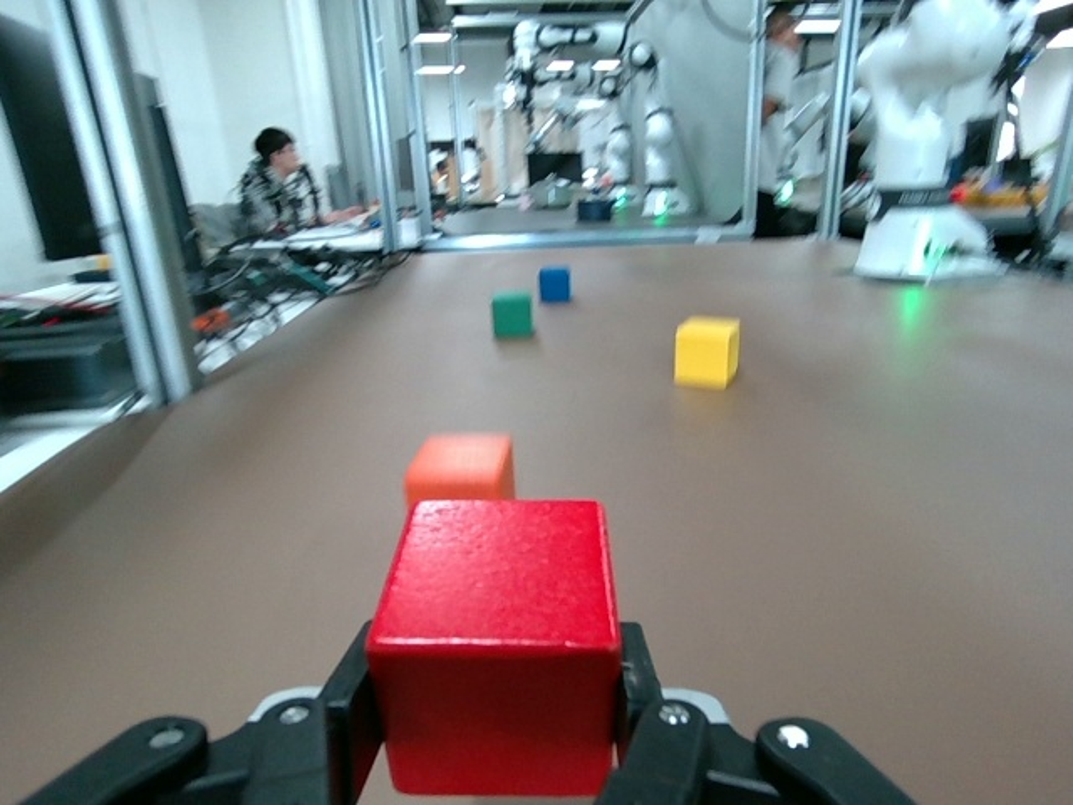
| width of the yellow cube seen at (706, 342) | 56 millimetres |
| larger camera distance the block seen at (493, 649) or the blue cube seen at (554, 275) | the blue cube |
